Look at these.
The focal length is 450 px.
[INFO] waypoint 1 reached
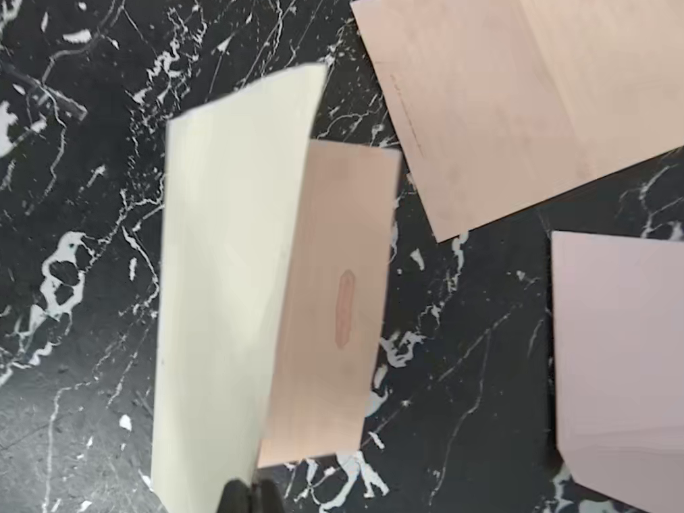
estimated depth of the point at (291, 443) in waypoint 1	24 centimeters
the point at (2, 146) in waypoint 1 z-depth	21 centimeters
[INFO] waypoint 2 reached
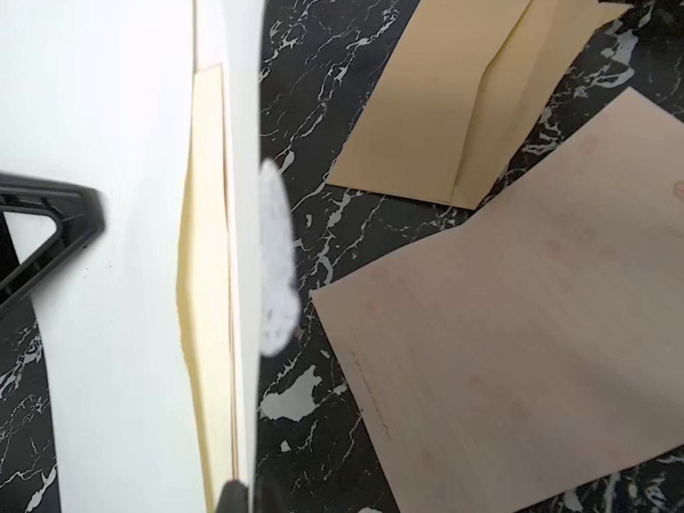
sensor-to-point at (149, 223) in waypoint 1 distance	23 centimeters
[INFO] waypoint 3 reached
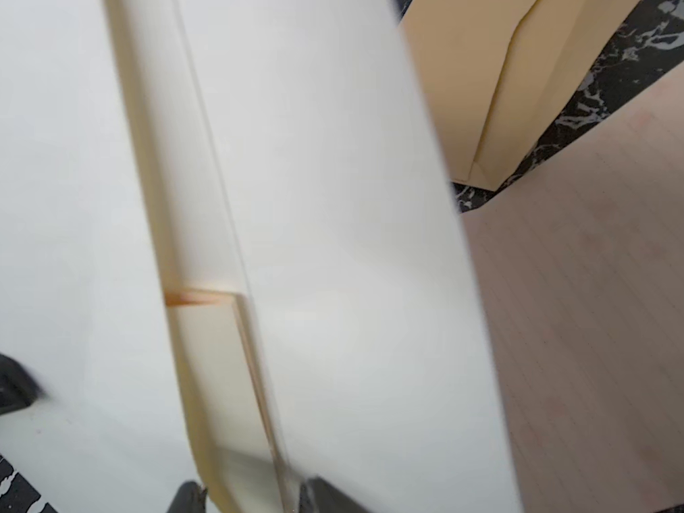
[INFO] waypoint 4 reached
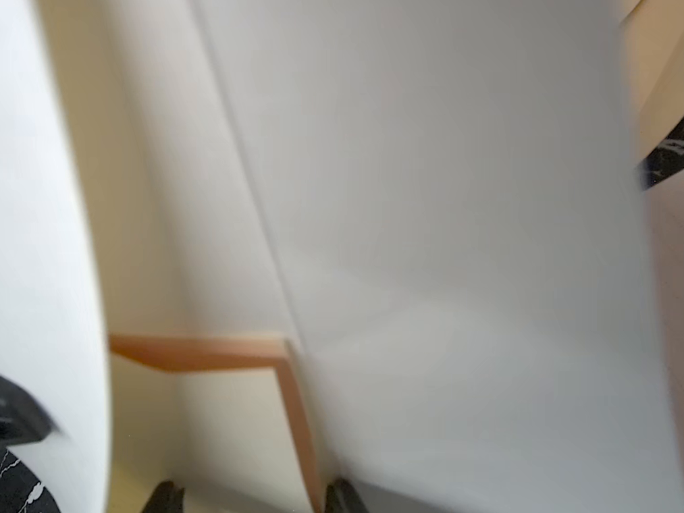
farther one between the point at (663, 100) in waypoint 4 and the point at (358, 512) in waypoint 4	the point at (663, 100) in waypoint 4
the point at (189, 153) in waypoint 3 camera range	6 centimeters
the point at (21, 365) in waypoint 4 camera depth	7 centimeters
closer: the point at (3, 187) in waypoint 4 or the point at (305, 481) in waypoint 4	the point at (3, 187) in waypoint 4
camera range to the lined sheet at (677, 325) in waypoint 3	22 centimeters
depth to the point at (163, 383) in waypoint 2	14 centimeters
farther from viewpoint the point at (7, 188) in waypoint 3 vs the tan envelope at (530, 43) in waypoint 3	the tan envelope at (530, 43) in waypoint 3
